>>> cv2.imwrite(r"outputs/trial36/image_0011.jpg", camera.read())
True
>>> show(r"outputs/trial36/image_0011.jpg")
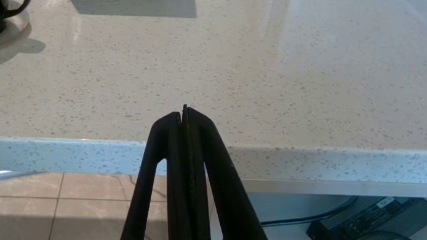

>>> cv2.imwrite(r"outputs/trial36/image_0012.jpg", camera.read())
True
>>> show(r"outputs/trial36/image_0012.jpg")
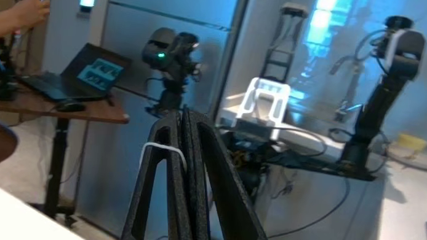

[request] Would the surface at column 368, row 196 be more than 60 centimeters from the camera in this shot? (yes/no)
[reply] Yes
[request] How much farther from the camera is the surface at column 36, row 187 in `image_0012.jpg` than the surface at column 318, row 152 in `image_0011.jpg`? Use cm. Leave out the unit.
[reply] 174.4
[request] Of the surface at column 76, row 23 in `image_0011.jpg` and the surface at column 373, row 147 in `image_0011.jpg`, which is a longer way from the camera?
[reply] surface at column 76, row 23 in `image_0011.jpg`
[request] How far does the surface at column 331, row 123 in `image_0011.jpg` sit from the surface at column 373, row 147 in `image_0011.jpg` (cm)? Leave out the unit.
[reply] 3.7
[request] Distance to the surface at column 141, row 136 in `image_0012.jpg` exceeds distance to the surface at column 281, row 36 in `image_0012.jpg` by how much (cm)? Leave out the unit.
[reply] 27.5
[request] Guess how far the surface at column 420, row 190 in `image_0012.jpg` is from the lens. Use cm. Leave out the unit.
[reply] 122.5
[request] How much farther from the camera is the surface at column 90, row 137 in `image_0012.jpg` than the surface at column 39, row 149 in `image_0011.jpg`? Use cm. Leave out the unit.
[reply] 152.0
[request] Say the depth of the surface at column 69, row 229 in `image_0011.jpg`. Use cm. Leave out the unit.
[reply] 121.2
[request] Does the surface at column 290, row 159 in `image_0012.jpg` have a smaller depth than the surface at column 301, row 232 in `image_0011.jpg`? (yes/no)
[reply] No
